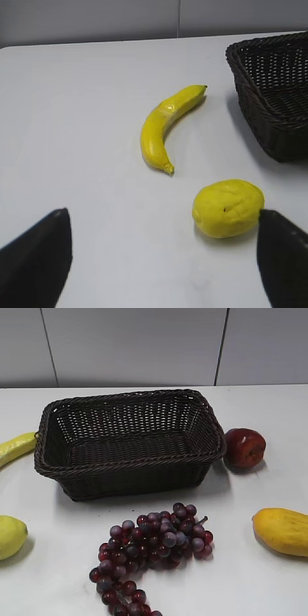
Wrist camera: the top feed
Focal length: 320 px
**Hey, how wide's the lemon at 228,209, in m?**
Close to 0.085 m.

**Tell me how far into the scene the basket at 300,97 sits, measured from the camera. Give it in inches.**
The basket at 300,97 sits about 21.6 in away.

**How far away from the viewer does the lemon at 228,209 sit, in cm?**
I'd say 35.5 cm.

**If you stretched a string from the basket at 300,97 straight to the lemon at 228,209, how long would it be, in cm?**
About 29.7 cm.

